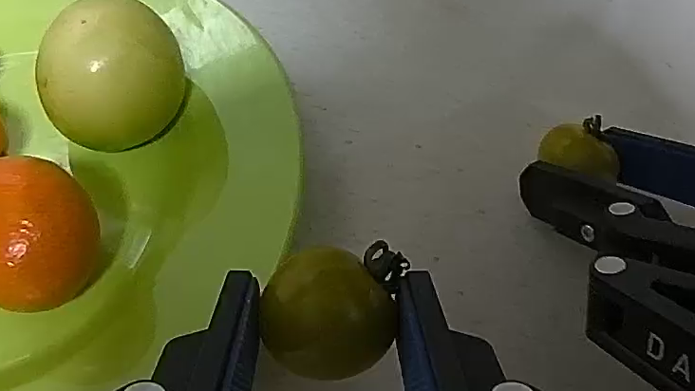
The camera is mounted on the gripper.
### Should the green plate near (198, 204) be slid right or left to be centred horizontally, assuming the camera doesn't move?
Right

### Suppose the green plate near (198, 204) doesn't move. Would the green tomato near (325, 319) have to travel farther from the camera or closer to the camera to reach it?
Farther

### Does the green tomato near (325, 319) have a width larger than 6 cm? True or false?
False

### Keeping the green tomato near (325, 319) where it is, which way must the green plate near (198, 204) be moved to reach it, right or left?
Right

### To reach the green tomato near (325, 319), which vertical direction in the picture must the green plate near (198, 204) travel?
Down

